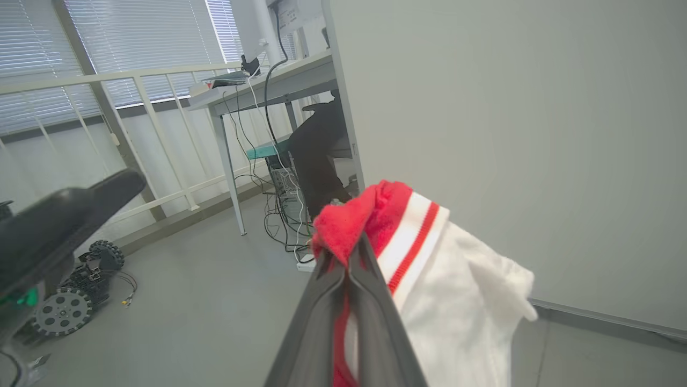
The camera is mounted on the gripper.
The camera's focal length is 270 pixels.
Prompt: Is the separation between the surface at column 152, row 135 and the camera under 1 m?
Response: no

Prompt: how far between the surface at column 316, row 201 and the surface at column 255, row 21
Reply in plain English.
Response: That's roughly 0.88 m.

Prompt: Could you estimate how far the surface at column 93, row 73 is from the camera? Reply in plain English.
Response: About 1.75 m.

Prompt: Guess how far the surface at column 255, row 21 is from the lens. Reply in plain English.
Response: Close to 0.99 m.

